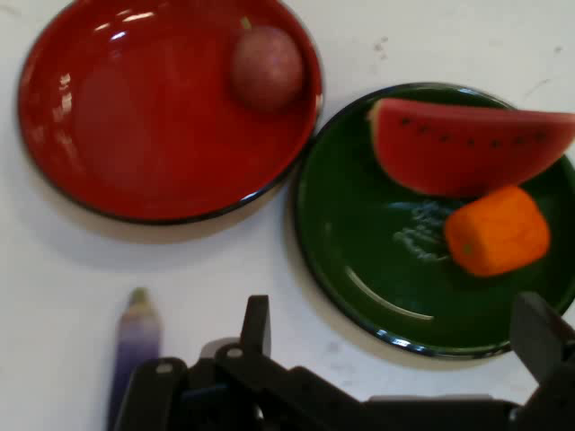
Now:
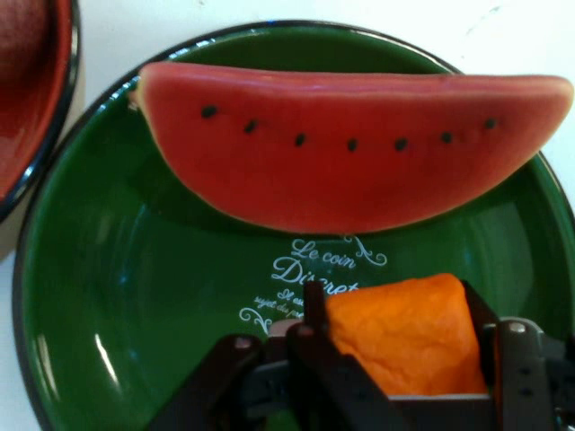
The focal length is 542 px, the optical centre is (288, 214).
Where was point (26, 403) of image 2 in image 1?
[286, 270]
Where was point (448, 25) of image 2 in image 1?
[515, 87]
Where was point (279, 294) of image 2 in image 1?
[417, 227]
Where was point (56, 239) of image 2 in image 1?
[310, 186]
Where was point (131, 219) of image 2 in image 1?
[338, 182]
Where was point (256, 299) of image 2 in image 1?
[404, 228]
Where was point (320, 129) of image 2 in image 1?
[455, 134]
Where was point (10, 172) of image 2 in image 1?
[290, 151]
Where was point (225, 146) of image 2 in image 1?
[407, 140]
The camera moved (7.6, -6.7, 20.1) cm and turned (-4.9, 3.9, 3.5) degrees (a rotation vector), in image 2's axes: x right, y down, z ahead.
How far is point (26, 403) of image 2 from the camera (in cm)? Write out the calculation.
In image 1: (286, 270)
Lens distortion: small
Corrected for the turn = (286, 270) rotated by (4.9, -3.9, -3.5) degrees = (251, 225)
Shift in x = 251 - 26 = 225 px
Pixels from centre = 251 - 288 = -37 px
Depth = (focal length · move right - pixels from centre · move ahead) / shift = (542 · 7.6 - (-37) · 20.1) / 225 = (4119.2 - (-743.7)) / 225 = 4862.9 / 225 = 21.6 cm
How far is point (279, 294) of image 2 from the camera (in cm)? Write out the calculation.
In image 1: (417, 227)
Lens distortion: small
Corrected for the turn = (417, 227) rotated by (4.9, -3.9, -3.5) degrees = (378, 174)
Shift in y = 174 - 294 = -120 px
Pixels from centre = 174 - 214 = -40 px
Depth = (focal length · move down - pixels from centre · move ahead) / shift = (542 · (-6.7) - (-40) · 20.1) / (-120) = (-3631.4 - (-804)) / (-120) = -2827.4 / (-120) = 23.6 cm
